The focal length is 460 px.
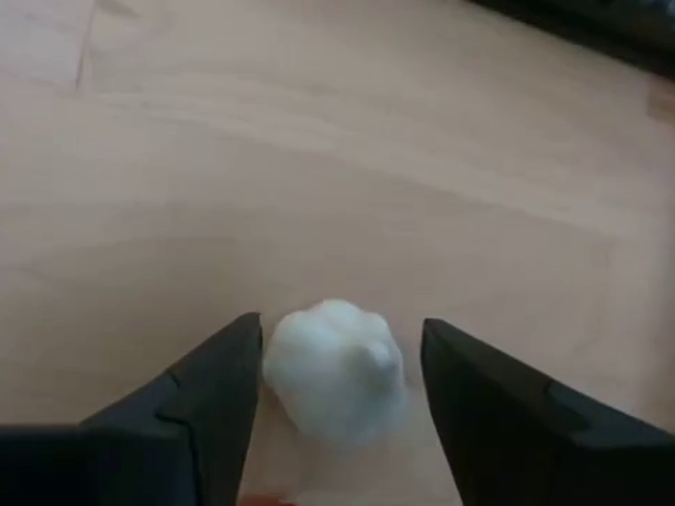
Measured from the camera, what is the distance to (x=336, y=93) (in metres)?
0.14

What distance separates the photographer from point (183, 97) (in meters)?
0.12

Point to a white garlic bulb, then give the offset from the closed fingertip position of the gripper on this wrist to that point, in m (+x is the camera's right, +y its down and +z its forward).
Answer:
(335,368), offset (-0.003, 0.011, 0.010)

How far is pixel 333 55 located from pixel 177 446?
4.64 inches

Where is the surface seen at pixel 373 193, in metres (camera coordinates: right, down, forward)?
(0.010, -0.018, 0.138)

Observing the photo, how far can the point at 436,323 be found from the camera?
10.6 cm

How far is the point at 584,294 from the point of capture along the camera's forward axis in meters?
0.16

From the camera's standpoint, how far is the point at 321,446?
130 mm

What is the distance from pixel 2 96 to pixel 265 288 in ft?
0.27

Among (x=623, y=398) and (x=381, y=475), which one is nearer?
(x=381, y=475)

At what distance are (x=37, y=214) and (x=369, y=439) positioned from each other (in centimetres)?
10.7

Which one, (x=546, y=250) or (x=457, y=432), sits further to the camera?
(x=546, y=250)

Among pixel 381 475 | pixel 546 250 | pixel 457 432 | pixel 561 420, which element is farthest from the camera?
pixel 546 250

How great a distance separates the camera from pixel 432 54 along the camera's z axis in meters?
0.15

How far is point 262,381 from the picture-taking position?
12.6cm

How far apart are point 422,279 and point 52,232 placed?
0.340 feet

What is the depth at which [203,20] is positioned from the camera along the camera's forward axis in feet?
0.41

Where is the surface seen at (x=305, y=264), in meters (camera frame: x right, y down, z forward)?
(-0.009, 0.003, 0.130)
